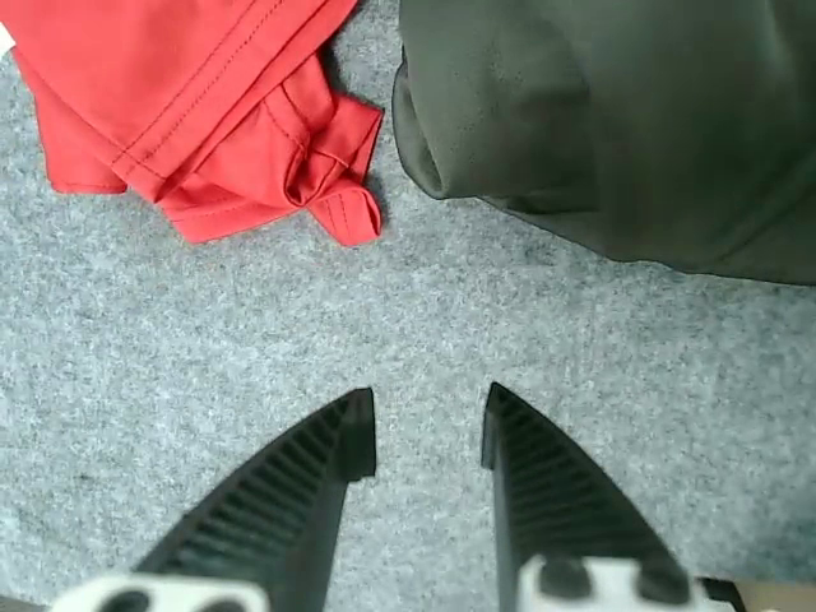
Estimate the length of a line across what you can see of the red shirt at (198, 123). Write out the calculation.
Actual size ≈ 12.4 cm
Endpoints: (38, 123), (379, 123)
Apparent size = 379 − 38 = 341 px
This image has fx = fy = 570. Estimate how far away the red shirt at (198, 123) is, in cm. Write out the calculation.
Depth = focal length × actual size ÷ apparent size = 570 × 12.4 ÷ 341 = 20.7 cm
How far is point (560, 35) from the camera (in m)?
0.145
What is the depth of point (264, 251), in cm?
24.1
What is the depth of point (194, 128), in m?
0.208
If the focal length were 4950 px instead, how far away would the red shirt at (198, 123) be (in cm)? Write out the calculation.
Depth = focal length × actual size ÷ apparent size = 4950 × 12.4 ÷ 341 = 180.0 cm
